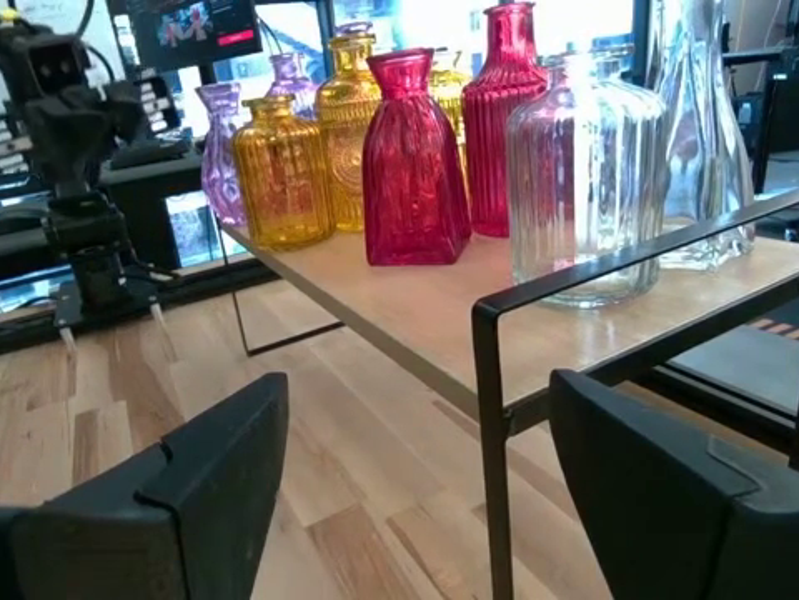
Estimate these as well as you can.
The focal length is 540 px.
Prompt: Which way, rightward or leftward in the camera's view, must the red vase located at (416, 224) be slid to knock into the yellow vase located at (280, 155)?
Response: leftward

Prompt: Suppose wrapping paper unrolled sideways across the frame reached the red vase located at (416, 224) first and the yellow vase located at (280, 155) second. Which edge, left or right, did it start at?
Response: right

